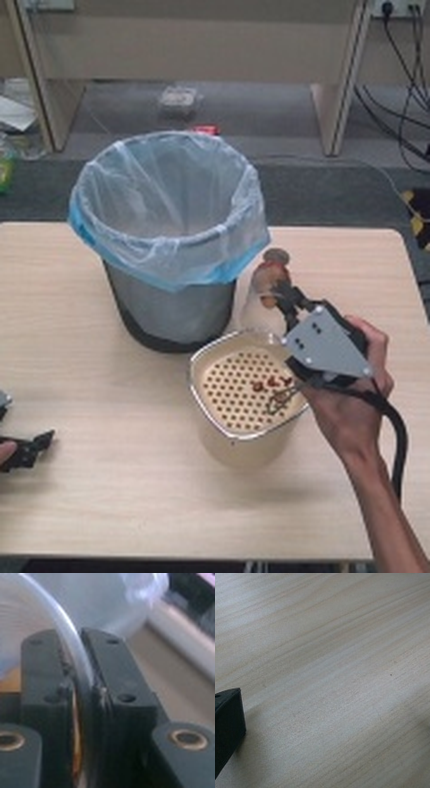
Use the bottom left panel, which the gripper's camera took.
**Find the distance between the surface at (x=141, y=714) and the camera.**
The camera is 79mm from the surface at (x=141, y=714).

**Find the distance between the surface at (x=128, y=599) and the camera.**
The camera is 205mm from the surface at (x=128, y=599).

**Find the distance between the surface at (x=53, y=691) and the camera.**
The camera is 83mm from the surface at (x=53, y=691).

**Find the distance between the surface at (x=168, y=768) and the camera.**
The camera is 67mm from the surface at (x=168, y=768).

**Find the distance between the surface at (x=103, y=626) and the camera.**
The camera is 203mm from the surface at (x=103, y=626).

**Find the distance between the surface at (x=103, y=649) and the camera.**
The camera is 99mm from the surface at (x=103, y=649).

